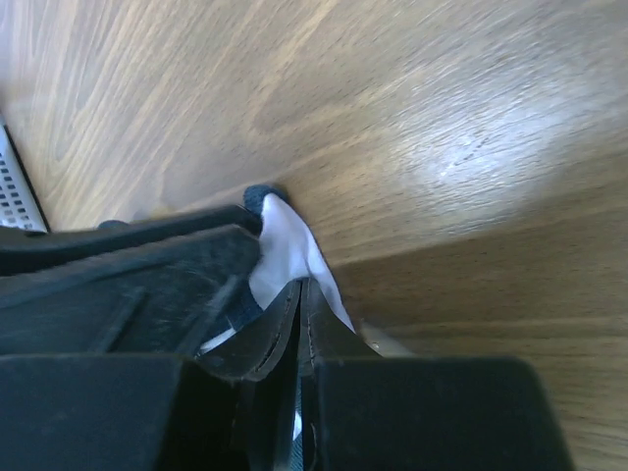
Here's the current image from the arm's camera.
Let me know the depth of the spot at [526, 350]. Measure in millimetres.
I'd say 100 mm.

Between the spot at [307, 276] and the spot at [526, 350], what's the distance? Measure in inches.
Somewhere around 3.0 in.

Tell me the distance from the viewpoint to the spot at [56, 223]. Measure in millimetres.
It's 492 mm away.

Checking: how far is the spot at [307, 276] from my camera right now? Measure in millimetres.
It's roughly 146 mm from the lens.

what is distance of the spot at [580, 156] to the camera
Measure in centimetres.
Estimated at 7.8 cm.

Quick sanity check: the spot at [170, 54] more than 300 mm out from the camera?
No.

